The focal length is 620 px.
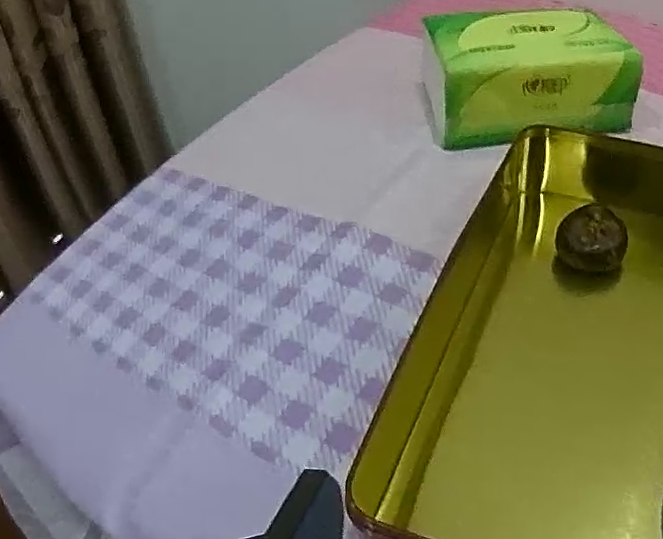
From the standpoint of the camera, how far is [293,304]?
318 millimetres

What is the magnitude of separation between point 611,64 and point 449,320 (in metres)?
0.216

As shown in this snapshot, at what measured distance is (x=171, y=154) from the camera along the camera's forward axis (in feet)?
4.110

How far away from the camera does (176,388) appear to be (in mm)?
293

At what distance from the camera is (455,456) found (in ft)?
0.785

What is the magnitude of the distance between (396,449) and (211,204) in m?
0.226

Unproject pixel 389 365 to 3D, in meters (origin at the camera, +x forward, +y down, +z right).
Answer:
(0.279, 0.044, 0.026)

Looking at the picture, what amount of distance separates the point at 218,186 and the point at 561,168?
220 mm

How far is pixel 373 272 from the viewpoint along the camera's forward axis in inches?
12.67

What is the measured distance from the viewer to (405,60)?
0.500 meters

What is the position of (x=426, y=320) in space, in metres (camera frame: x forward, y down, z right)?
(0.236, 0.020, 0.037)

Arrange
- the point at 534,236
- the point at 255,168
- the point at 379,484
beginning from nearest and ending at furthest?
the point at 379,484 → the point at 534,236 → the point at 255,168

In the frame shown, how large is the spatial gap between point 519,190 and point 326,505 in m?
0.265

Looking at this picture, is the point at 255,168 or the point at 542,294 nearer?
the point at 542,294

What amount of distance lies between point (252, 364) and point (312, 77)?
29.2 cm

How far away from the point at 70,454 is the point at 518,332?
0.755 ft

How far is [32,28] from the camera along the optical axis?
918 millimetres

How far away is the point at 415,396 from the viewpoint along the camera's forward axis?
0.238 meters

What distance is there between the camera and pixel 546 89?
36.1cm

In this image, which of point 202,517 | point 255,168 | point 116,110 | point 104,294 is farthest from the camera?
point 116,110

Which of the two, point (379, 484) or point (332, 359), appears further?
point (332, 359)

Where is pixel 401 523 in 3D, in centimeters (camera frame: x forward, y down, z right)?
(22.2, 9.7, 2.4)

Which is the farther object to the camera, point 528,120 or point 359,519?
point 528,120
